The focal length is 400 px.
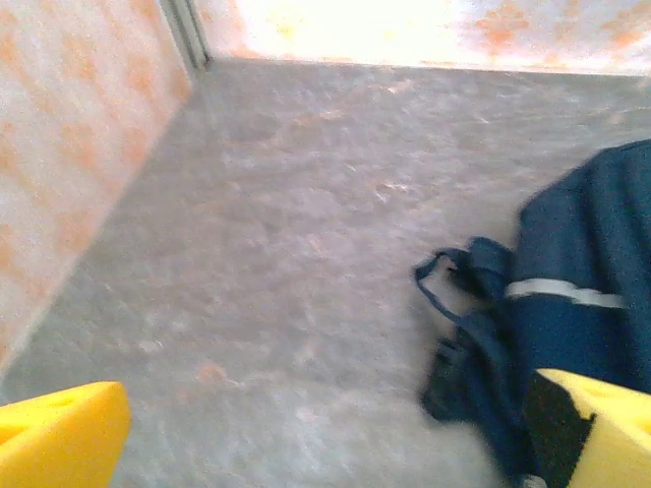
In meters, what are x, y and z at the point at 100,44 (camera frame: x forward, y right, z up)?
(0.445, -0.248, 0.226)

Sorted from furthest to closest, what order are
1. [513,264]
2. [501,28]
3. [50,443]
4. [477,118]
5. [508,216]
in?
1. [501,28]
2. [477,118]
3. [508,216]
4. [513,264]
5. [50,443]

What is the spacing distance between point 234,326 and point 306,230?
4.41 inches

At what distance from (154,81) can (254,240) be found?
1.043ft

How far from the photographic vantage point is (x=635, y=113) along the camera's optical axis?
430mm

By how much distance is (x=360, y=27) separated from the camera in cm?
53.5

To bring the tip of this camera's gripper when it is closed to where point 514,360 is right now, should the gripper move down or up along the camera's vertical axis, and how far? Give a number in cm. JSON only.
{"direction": "down", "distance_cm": 3.6}

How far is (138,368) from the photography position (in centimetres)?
31.6

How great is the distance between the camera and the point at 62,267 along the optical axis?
429 millimetres

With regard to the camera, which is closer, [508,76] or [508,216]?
[508,216]

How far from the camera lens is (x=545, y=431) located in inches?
3.37

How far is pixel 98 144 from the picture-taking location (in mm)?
461

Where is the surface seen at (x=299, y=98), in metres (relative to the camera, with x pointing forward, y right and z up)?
(0.504, -0.026, 0.185)

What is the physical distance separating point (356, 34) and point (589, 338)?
0.475 m

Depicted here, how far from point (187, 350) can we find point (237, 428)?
0.077 m

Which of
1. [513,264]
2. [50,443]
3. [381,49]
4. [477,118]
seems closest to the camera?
[50,443]

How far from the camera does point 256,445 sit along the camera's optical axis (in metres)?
0.275

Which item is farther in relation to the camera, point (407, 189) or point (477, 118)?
point (477, 118)

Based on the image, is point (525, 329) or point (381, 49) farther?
point (381, 49)

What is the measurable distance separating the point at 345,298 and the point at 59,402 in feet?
0.870

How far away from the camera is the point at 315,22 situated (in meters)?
0.543

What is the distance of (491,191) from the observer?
0.386 m

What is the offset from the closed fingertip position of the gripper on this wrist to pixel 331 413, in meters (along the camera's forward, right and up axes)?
(0.190, 0.006, -0.085)

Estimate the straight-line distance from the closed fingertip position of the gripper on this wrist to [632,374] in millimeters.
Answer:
203

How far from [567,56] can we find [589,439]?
57.2 centimetres

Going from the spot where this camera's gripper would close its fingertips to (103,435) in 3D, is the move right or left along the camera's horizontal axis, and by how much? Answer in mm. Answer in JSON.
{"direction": "left", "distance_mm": 48}

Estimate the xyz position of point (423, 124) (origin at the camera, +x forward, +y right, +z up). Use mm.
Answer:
(452, 117, 136)
